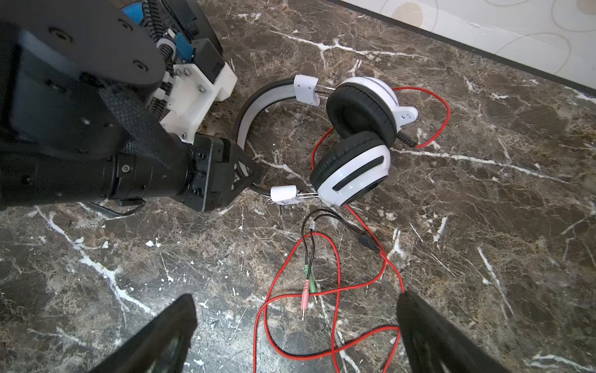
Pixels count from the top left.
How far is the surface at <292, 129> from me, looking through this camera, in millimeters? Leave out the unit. 333
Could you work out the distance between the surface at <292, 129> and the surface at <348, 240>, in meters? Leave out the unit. 0.179
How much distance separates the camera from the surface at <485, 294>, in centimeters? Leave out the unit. 27.6
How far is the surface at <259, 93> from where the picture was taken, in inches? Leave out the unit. 12.3
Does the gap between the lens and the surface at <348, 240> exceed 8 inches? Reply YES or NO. YES
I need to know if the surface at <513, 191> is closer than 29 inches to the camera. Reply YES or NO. YES
